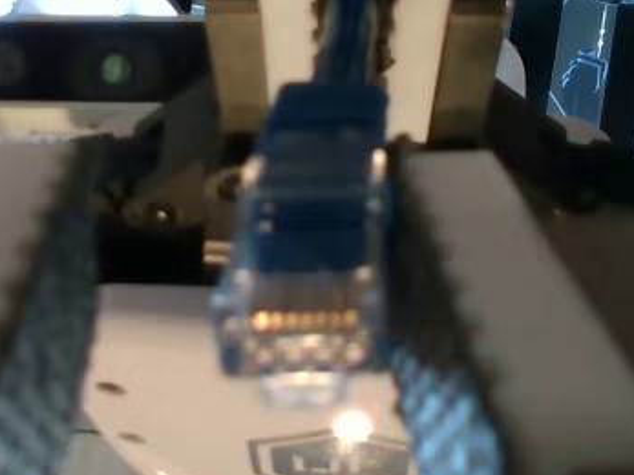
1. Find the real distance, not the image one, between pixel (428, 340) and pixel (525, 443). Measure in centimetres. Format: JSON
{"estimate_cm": 2}
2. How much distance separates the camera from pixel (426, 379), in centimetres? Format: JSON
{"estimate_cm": 9}
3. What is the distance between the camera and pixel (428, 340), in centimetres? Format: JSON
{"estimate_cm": 9}
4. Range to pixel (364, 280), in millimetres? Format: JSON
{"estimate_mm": 102}
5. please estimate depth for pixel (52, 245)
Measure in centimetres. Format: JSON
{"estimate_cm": 9}
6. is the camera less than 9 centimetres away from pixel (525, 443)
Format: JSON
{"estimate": true}
